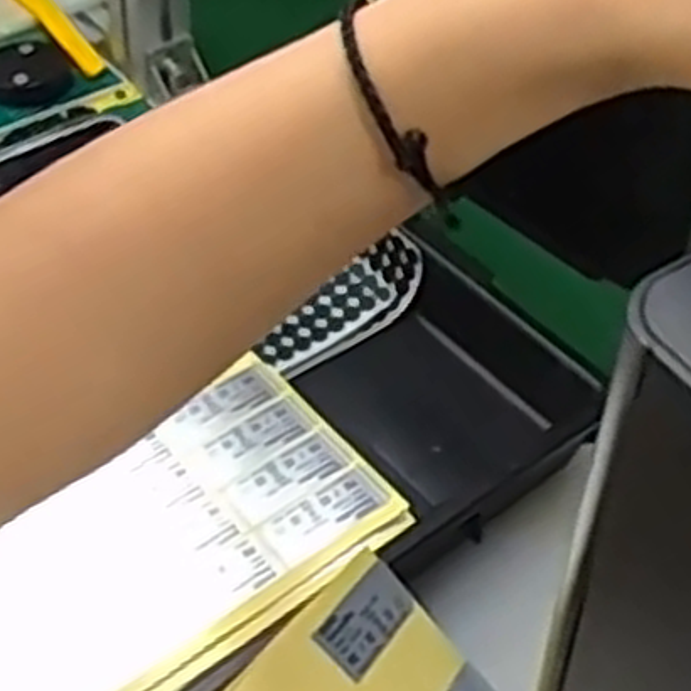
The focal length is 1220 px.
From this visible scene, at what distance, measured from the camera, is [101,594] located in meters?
0.523

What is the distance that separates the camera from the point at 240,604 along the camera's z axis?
519 mm

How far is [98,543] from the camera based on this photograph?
0.541 metres

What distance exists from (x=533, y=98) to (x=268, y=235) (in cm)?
6.9

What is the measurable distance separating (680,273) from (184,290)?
0.136 metres

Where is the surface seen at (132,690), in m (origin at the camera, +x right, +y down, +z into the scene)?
(-0.083, 0.133, 0.493)

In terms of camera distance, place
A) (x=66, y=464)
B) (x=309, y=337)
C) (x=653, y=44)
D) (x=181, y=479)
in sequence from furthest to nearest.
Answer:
(x=309, y=337) → (x=181, y=479) → (x=66, y=464) → (x=653, y=44)

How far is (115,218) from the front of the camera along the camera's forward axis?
0.941 ft

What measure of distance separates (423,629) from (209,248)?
26.2 centimetres

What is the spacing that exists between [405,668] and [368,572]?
0.041m

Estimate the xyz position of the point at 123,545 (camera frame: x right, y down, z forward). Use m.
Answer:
(-0.095, 0.085, 0.539)

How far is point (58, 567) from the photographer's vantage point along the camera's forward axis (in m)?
0.534

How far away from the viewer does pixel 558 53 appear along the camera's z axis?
24.4 centimetres

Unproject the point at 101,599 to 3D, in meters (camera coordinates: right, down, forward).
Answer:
(-0.101, 0.104, 0.522)

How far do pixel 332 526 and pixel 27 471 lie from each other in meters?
0.245

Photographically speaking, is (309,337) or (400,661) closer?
(400,661)

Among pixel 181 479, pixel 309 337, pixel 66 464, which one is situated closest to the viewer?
pixel 66 464

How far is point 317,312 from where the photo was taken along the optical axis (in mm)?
655

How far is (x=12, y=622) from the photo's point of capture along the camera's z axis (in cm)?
51.5

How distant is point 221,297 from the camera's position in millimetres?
293

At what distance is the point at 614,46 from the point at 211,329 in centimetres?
12.0

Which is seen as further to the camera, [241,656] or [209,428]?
[209,428]

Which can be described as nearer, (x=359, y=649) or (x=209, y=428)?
(x=359, y=649)
